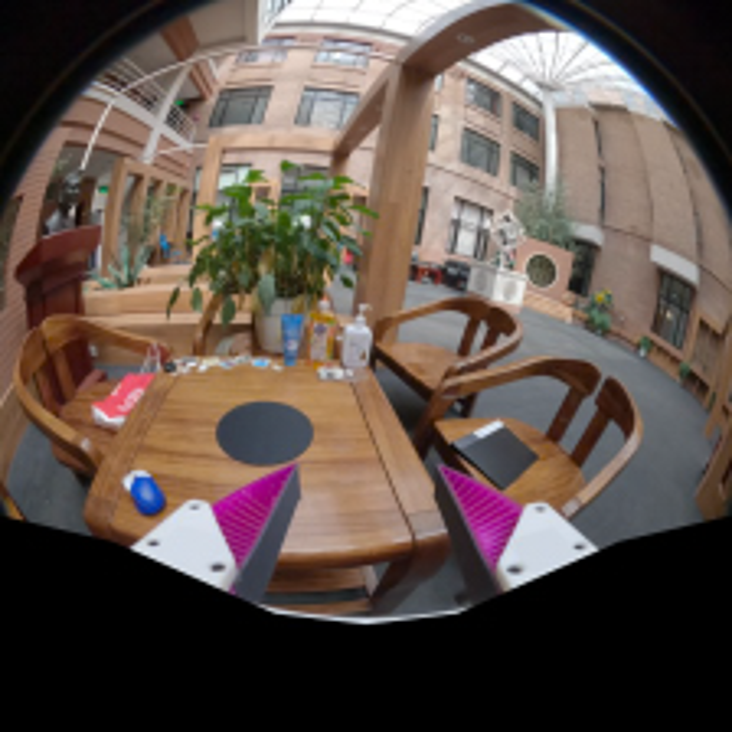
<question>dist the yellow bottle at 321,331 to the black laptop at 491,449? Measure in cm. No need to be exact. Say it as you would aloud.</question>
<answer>sixty-six centimetres</answer>
